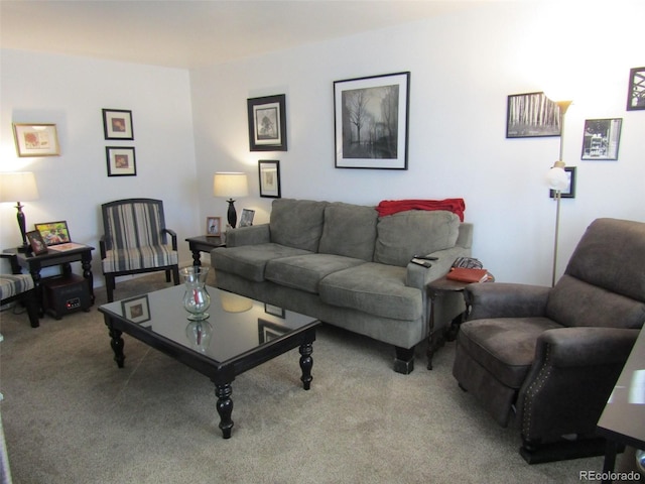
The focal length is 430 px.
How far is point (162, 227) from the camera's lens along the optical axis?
15.6 ft

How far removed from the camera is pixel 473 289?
250 cm

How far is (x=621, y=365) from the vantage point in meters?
1.85

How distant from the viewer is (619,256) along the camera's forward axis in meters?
2.20

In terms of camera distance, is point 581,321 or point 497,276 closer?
point 581,321

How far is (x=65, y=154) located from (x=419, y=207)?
11.6 ft

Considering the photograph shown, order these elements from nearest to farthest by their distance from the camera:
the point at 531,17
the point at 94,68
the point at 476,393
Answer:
the point at 476,393 < the point at 531,17 < the point at 94,68

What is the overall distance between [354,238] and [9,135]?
3.31 metres

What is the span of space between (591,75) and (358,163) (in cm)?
188

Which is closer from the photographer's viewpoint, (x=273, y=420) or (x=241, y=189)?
(x=273, y=420)

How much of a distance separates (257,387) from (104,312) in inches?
43.1

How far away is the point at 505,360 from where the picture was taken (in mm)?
2006

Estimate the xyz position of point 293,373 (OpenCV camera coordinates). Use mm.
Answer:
(-183, 840, 2736)

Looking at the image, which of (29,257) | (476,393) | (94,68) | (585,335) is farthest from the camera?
(94,68)

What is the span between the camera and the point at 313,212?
4051 millimetres

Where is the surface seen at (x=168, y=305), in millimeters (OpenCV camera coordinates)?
(-1026, 420, 2859)

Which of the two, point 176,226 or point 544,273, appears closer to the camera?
point 544,273

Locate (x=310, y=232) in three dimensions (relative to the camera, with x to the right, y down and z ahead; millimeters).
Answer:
(-109, -90, 4016)

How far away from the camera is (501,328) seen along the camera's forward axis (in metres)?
2.27

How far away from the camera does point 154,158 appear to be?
5012mm

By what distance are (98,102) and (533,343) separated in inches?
181

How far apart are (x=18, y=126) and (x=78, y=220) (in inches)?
39.8

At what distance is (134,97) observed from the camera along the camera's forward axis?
477 centimetres
